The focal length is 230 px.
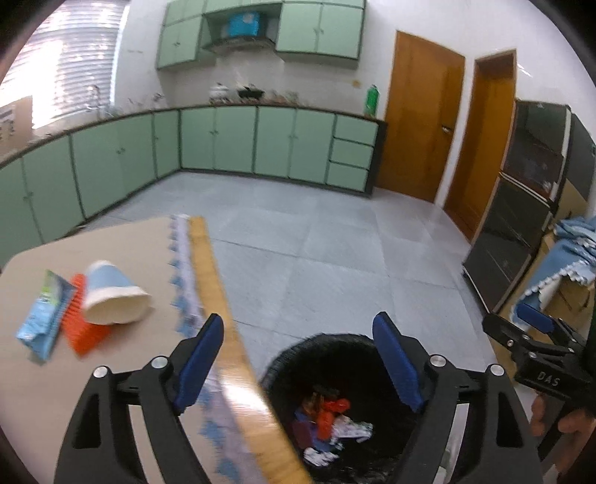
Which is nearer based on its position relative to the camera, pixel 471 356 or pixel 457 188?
pixel 471 356

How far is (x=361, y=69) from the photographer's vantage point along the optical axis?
5.695 feet

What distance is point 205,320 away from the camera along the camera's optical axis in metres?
0.219

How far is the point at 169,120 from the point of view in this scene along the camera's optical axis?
175.1 cm

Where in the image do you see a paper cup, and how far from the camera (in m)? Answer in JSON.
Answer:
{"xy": [112, 294], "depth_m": 0.168}

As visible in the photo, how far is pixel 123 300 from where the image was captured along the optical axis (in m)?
0.178

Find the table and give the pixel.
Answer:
[75,391]

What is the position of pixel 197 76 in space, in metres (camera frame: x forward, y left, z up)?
(1.989, 1.264, 2.204)

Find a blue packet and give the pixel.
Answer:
[45,317]

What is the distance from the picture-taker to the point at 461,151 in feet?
5.981

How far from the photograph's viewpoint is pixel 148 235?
32.5 cm

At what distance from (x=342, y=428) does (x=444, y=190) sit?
2.631 m

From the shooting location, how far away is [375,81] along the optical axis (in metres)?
1.784

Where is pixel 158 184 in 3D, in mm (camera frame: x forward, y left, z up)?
(1881, 1397, 688)

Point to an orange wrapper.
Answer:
(80, 328)

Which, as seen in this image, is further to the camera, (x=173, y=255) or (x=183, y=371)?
(x=173, y=255)

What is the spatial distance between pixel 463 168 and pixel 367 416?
2.588 meters

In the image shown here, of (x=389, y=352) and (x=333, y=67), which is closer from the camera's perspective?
(x=389, y=352)

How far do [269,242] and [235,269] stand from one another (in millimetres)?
279

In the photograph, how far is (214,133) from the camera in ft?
6.361

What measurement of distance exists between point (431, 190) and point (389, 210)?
955 mm
